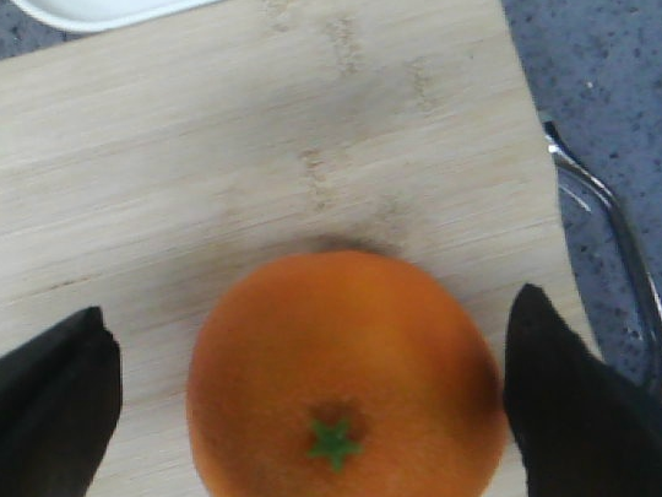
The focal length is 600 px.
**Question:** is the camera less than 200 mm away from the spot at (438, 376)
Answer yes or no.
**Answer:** Yes

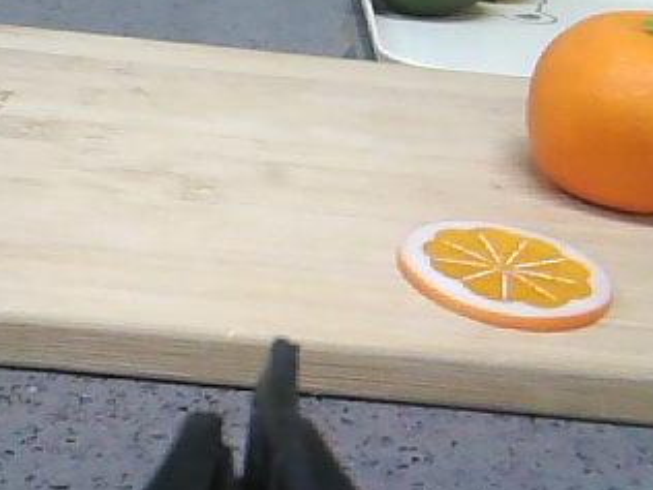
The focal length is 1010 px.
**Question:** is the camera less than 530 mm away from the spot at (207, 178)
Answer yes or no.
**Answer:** Yes

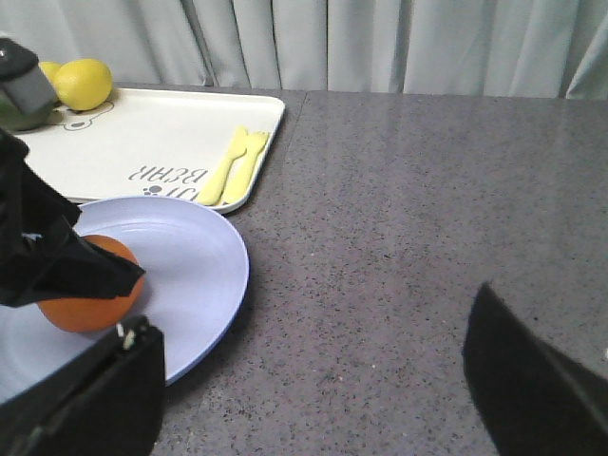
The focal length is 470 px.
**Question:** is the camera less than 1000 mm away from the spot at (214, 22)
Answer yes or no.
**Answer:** Yes

